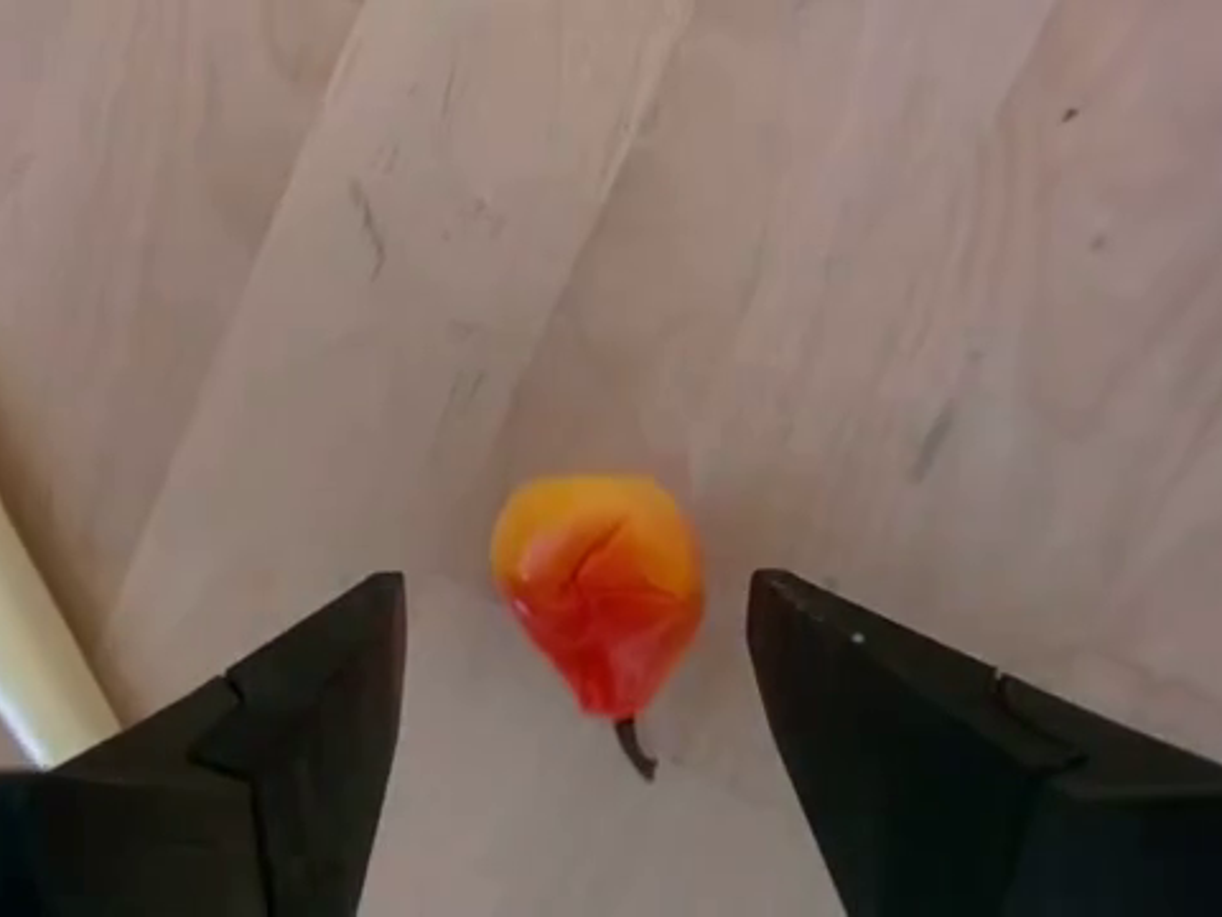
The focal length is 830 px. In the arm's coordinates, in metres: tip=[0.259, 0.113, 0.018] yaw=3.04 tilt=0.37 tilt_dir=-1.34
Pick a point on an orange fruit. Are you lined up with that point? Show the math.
Orange fruit: at (599, 584)
Going straight down, the gripper lands at: (575, 606)
Error right in the picture ≈ 0.003 m
Error up in the picture ≈ 0.003 m
Picture right, in the arm's axes = (cos(yaw), sin(yaw)) = (cos(3.04), sin(3.04)) = (-0.995, 0.101)
Picture up, in the arm's axes = (-sin(yaw), cos(yaw)) = (-0.101, -0.995)
Move = error right × picture right + error up × picture up = 0.003 × (-0.995, 0.101) + 0.003 × (-0.101, -0.995) = (-0.003, -0.003) m
New position = tip + move = (0.259, 0.113) + (-0.003, -0.003) = (0.256, 0.110) m
Length of the move = √((-0.003)² + (-0.003)²) = 0.004 m
Lined up (within 0.02 m)? 0.004 < 0.02, so yes
